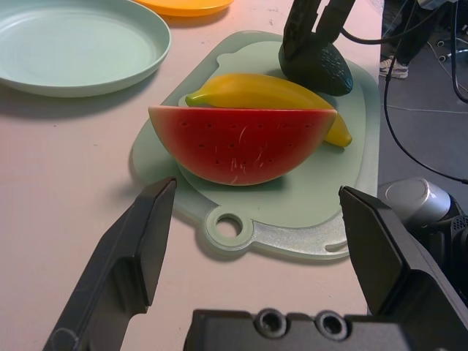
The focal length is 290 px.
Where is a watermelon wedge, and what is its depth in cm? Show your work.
Position in the image: (245, 143)
Edge pixels: (164, 145), (316, 147)
Size in the image = √((316 - 164)² + (147 - 145)²) = 152 px
Real size ≈ 11.3 cm
Depth = focal length × real size / size in the image = 290 × 11.3 / 152 = 21.6 cm
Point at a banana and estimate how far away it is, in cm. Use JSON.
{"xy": [270, 94], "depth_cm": 28.8}
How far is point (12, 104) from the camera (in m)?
0.262
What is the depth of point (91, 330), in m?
0.064
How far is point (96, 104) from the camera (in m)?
0.279
